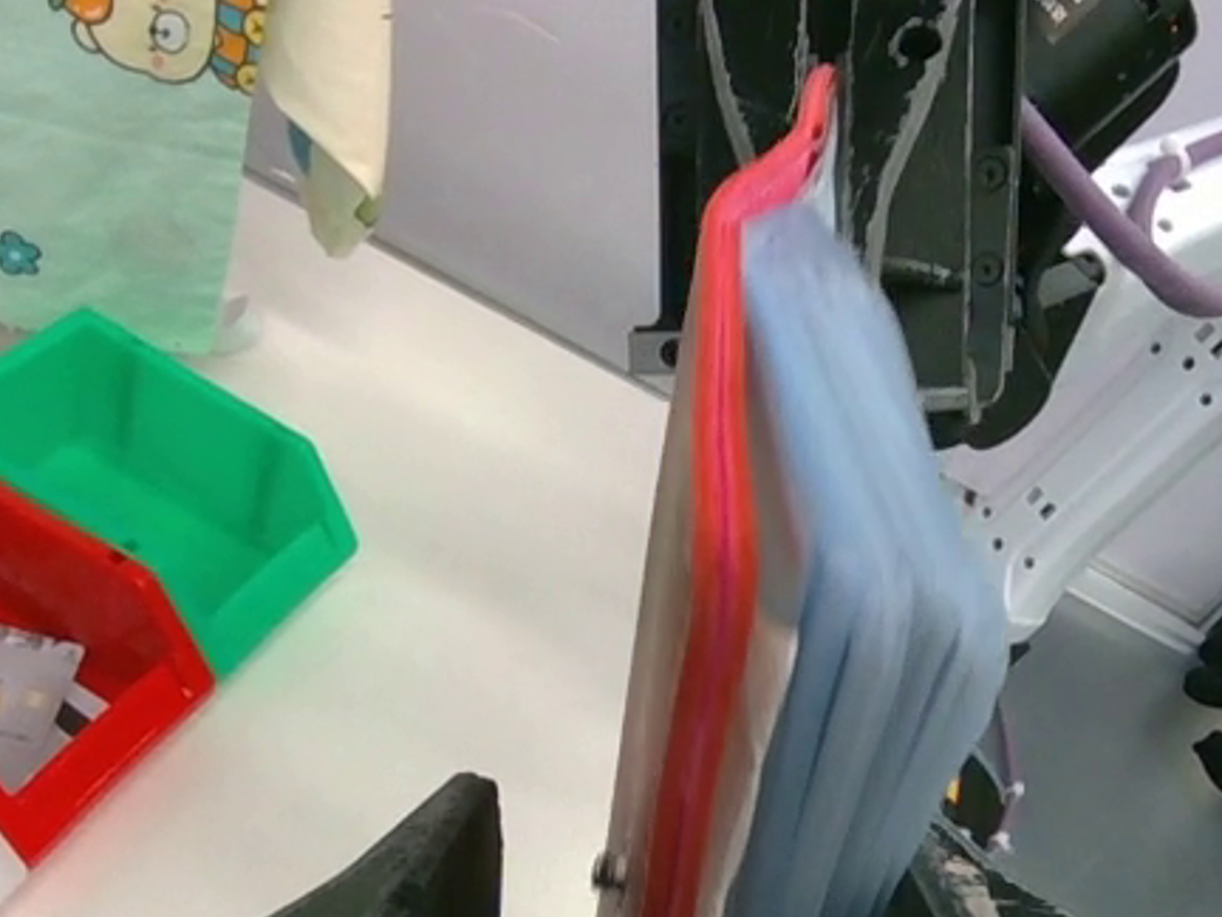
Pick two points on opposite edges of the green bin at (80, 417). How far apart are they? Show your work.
Real span ≈ 18.1 cm
Edge pixels: (9, 351), (306, 592)
Apparent span = √((306 - 9)² + (592 - 351)²) = 382 px
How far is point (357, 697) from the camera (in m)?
0.630
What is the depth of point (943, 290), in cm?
22.9
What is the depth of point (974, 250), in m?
0.232
